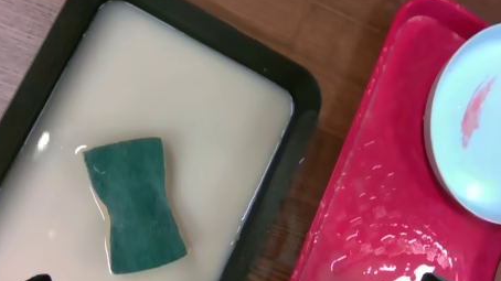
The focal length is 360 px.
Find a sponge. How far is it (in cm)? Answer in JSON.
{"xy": [135, 204], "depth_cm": 25.0}
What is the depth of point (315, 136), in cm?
30.6
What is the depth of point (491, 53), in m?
0.342
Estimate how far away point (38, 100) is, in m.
0.250
